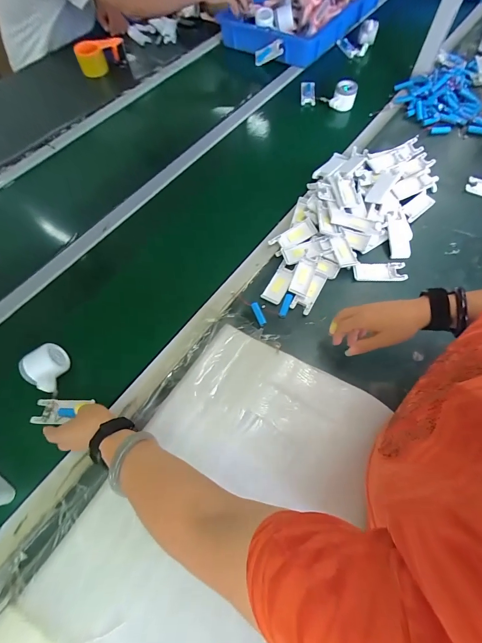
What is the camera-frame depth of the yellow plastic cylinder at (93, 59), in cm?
95.4
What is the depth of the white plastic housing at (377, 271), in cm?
60.5
